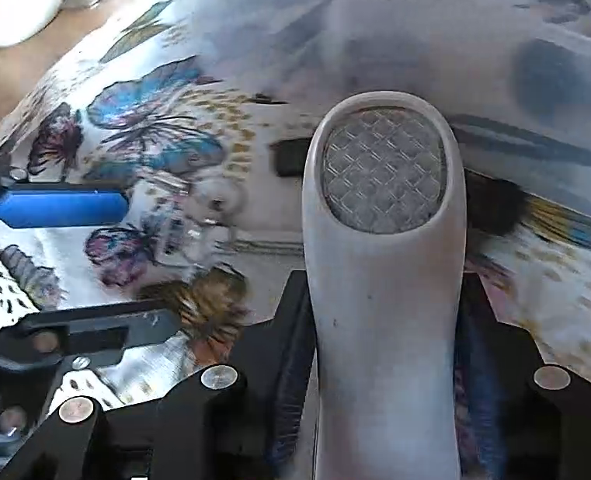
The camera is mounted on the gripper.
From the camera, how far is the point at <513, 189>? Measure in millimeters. 161 mm
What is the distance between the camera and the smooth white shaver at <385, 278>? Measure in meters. 0.094 m
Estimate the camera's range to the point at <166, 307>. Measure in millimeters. 153 mm
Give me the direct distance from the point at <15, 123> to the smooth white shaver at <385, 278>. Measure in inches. 10.5 in
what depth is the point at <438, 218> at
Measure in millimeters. 95 mm
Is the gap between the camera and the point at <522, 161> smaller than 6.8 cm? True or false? false
